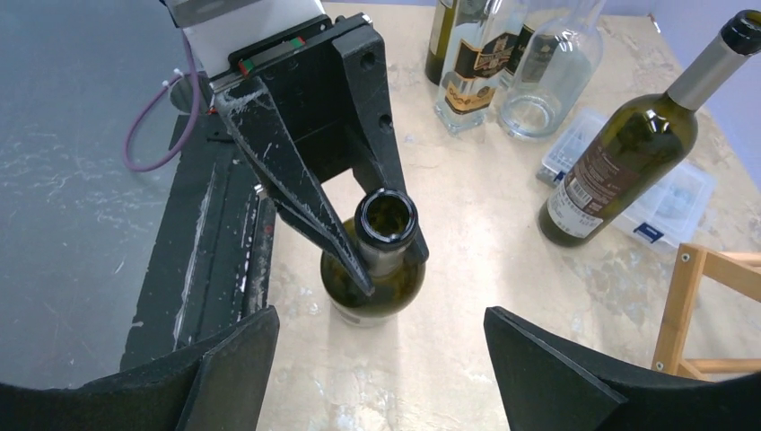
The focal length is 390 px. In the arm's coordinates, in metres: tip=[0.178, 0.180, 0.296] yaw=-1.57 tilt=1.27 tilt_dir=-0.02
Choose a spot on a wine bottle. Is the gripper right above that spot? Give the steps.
Wine bottle: pixel (642, 143)
Going straight down, the gripper lands at: (361, 399)
Offset right in the picture ≈ 0.243 m
Offset up in the picture ≈ 0.191 m
Picture right, in the arm's axes = (cos(yaw), sin(yaw)) = (cos(-1.57), sin(-1.57)) = (0.001, -1.000)
Picture up, in the arm's axes = (-sin(yaw), cos(yaw)) = (1.000, 0.001)
Move = offset right · picture right + offset up · picture up = 0.243 · (0.001, -1.000) + 0.191 · (1.000, 0.001) = (0.191, -0.243) m
Target = tip + move = (0.178, 0.180) + (0.191, -0.243) = (0.369, -0.063) m
Distance to move = √(0.191² + (-0.243)²) = 0.309 m
Lined up (within 0.02 m)? 0.309 ≥ 0.02, so no
